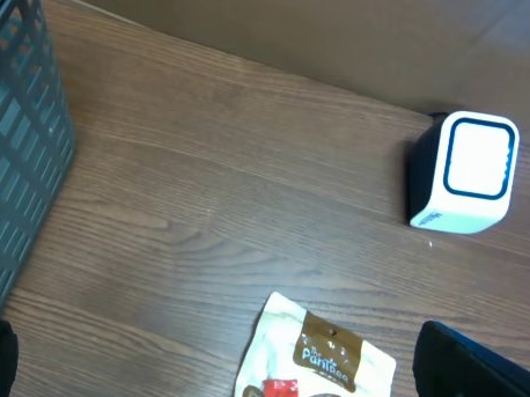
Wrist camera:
How far to the side of the end effector does the scanner at [470, 171] lie?
a: 284 mm left
b: 284 mm right
b: 284 mm right
How far forward along the tool axis does the scanner at [470, 171] sit relative to the gripper's fingertips?
a: 313 mm
b: 193 mm
a: 313 mm
